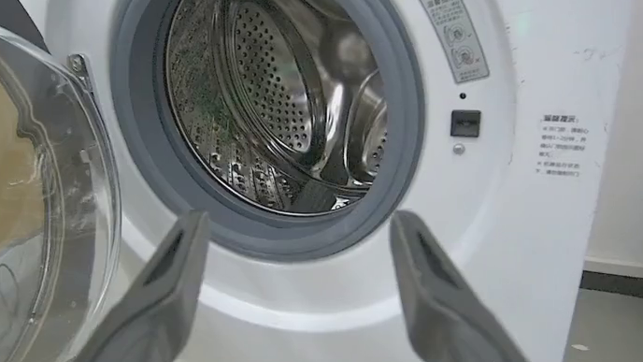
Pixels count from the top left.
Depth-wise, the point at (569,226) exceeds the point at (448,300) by 11 in.
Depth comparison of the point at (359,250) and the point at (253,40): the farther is the point at (253,40).
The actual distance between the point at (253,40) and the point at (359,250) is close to 20 in.
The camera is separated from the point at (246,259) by 21 in.
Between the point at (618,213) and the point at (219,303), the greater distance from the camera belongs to the point at (618,213).
